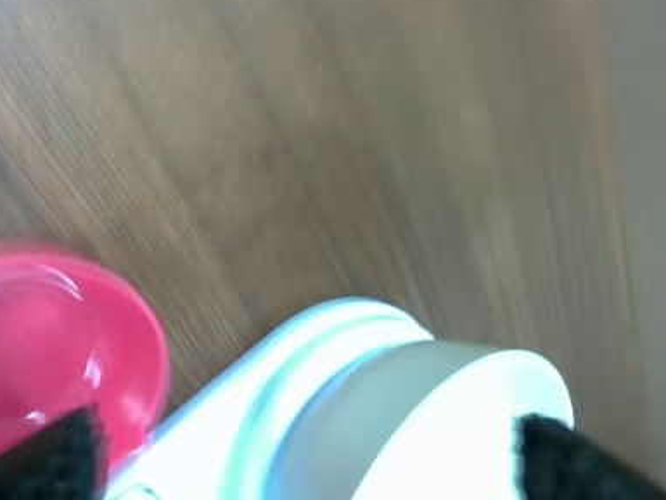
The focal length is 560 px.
Give the depth of the spot at pixel 604,90 relative to the camera. Answer in cm. Reply in plain English. -> Measured from the camera, the spot at pixel 604,90 is 42.8 centimetres away.
How far is the spot at pixel 601,179 beyond the spot at pixel 265,272 as seen from the camera (cm)? Reply in plain English. -> The spot at pixel 601,179 is more remote from the camera than the spot at pixel 265,272 by 17.7 centimetres.
Depth to the spot at pixel 469,205, please. Answer in cm. Reply in plain English. -> The spot at pixel 469,205 has a depth from the camera of 35.8 centimetres.
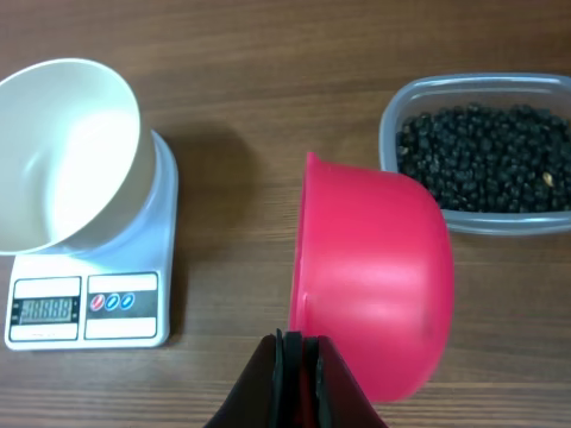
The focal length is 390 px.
Give the depth of the spot at pixel 87,45 relative to the camera. Answer in cm. Reply in plain English. -> Measured from the camera, the spot at pixel 87,45 is 47.3 centimetres away.
Depth to the spot at pixel 425,340, please. Answer in cm. Reply in plain English. -> The spot at pixel 425,340 has a depth from the camera of 10.7 centimetres.
